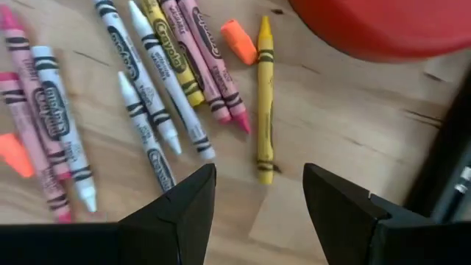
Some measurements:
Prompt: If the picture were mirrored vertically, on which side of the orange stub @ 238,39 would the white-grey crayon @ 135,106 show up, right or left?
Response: left

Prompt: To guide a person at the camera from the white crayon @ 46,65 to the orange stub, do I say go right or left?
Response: right

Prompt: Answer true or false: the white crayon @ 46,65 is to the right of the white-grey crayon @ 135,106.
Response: false

